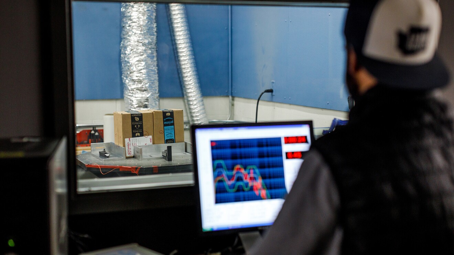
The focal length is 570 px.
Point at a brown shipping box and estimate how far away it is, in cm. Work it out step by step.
Pixel: (132, 125)
Endpoints: (114, 130), (152, 120)
Span in pixels = √((152 − 114)² + (130 − 120)²) = 39 px
True span ≈ 32.0 cm
Distance = focal length × true span / span in pixels = 570 × 32.0 / 39 = 467.7 cm
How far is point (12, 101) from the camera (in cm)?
358.3
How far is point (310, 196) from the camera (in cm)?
249.8
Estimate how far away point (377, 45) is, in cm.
252.7
